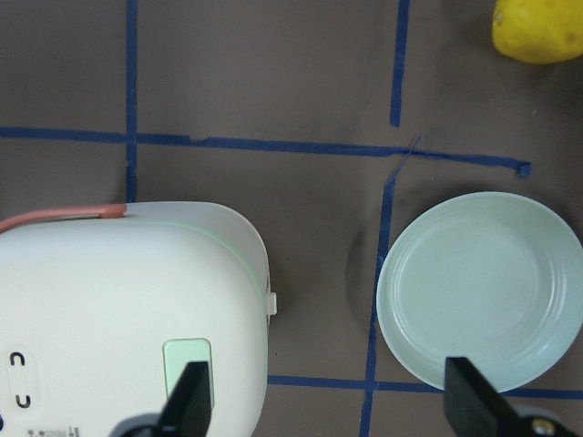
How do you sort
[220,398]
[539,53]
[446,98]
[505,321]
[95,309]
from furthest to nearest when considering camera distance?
[505,321] > [446,98] > [539,53] > [95,309] > [220,398]

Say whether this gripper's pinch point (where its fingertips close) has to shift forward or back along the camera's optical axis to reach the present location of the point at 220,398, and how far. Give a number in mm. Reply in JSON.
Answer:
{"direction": "back", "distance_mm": 27}

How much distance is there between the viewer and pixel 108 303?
0.226 m

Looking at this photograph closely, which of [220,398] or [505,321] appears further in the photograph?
[505,321]

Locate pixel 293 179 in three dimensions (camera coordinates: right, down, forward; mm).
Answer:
(-3, -34, 400)

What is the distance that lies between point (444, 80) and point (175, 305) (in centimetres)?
30.8

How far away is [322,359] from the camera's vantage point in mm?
430

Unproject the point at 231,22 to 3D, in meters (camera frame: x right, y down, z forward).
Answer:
(-0.059, -0.174, 0.378)

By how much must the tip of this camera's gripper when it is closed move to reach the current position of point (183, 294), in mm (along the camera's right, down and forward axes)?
(-72, -17, 68)

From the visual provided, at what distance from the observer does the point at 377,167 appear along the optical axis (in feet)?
1.308

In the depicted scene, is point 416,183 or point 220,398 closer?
point 220,398

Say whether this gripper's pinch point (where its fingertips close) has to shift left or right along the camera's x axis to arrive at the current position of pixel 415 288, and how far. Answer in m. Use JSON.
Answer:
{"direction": "right", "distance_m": 0.103}

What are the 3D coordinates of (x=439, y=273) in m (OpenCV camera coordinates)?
(0.137, 0.056, 0.405)

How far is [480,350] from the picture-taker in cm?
42.0

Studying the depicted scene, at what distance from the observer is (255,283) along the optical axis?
0.845 ft

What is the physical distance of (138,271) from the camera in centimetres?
22.6

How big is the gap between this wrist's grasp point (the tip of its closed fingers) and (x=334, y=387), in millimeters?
299

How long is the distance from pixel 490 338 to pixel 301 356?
18.9 cm

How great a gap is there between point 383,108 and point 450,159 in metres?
0.080

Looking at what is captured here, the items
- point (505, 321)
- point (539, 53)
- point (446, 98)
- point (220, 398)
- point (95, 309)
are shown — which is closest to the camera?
point (220, 398)

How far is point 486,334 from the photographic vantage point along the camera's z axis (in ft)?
1.370

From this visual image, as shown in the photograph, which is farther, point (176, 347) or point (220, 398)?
point (176, 347)

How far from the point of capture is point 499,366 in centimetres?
42.0

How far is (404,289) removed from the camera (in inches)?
15.89

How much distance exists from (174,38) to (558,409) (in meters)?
0.532

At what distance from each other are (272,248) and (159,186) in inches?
4.86
